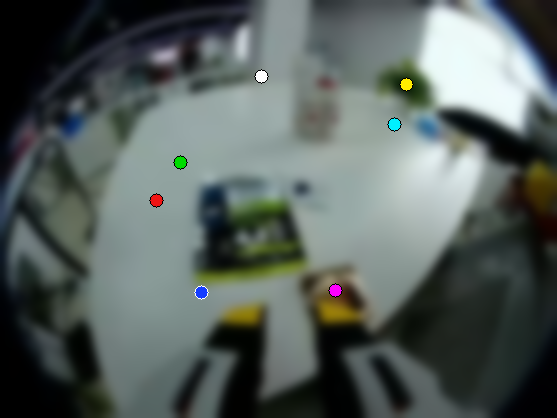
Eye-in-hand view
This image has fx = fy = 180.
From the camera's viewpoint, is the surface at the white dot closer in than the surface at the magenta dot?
No
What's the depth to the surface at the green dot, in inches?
11.0 in
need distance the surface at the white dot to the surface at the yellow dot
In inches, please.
85.4 in
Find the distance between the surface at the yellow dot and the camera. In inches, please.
25.5 in
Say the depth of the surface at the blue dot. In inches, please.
6.0 in
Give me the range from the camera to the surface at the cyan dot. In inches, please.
23.4 in
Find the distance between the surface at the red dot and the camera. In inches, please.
8.6 in
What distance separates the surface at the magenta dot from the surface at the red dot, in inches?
10.3 in
